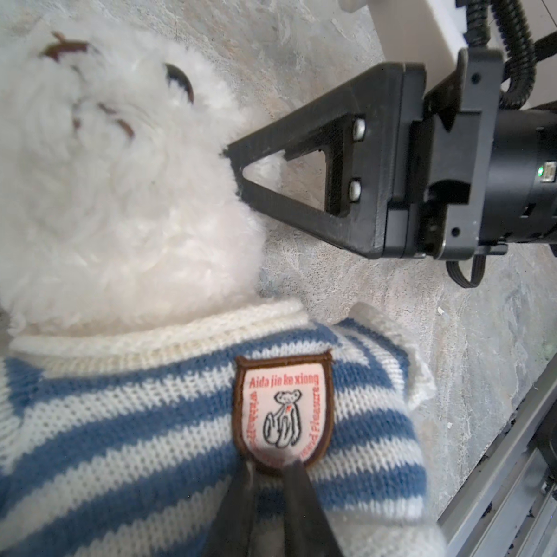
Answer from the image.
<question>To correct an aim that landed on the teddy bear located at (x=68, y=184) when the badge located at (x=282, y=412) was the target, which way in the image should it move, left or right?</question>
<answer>Right.</answer>
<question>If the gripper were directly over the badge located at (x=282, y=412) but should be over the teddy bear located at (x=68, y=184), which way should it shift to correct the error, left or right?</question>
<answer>Left.</answer>
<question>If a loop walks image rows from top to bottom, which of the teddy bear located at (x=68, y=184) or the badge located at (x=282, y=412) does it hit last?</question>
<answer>The badge.</answer>
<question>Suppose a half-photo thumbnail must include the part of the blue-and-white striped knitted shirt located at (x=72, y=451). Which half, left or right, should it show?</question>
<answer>Left.</answer>
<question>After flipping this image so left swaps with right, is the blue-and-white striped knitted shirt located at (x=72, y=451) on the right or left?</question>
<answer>Right.</answer>
